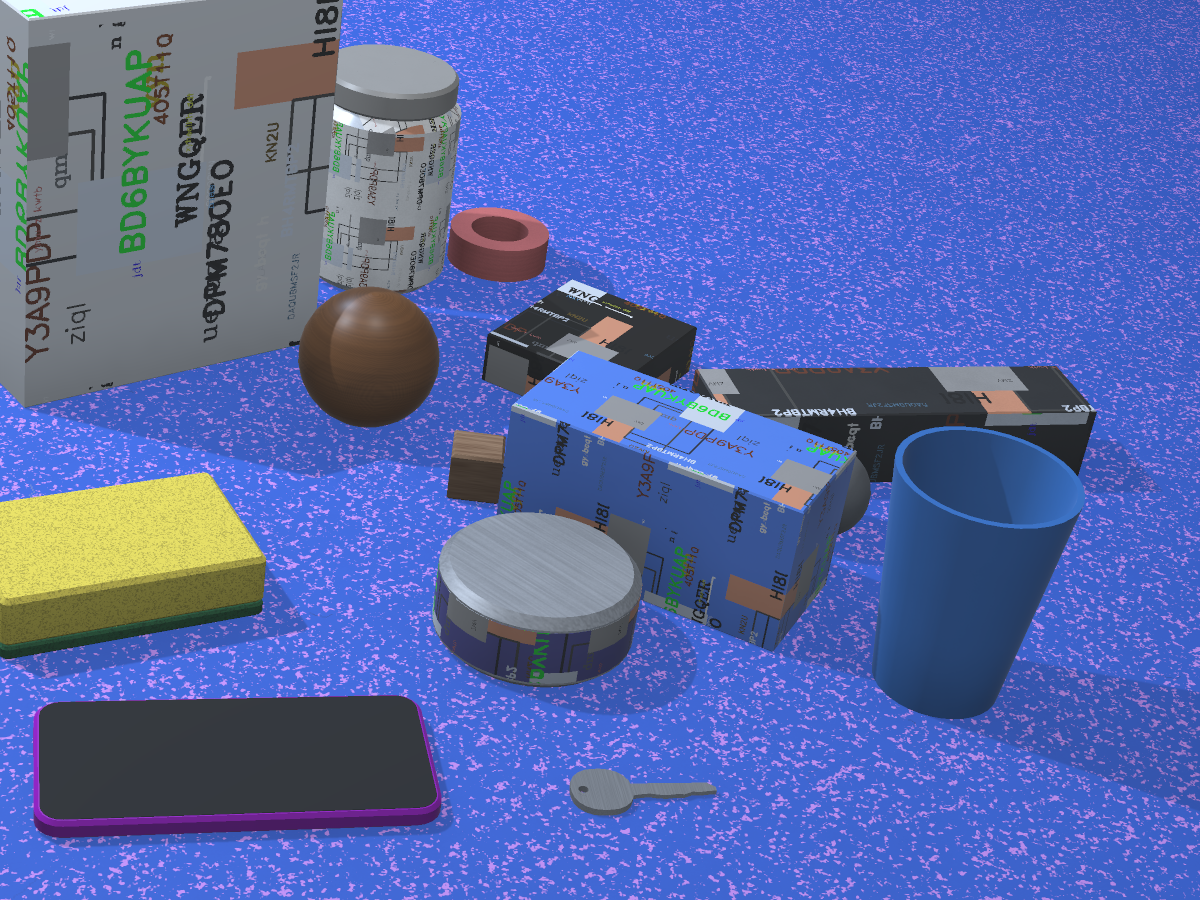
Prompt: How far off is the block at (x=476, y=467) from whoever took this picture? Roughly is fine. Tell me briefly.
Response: Looks like 1.00 metres.

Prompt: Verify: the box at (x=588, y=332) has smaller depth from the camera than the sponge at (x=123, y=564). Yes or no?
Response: No

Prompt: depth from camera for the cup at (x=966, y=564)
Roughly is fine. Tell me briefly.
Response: Somewhere near 0.87 metres.

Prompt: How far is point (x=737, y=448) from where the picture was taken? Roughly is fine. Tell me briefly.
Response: 0.94 metres or so.

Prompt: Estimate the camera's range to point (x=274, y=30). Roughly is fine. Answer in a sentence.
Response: I'd estimate 1.01 metres.

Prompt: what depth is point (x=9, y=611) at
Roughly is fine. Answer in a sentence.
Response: Point (x=9, y=611) sits about 0.85 metres away.

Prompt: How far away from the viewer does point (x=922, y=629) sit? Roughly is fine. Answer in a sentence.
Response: It's 0.89 metres away.

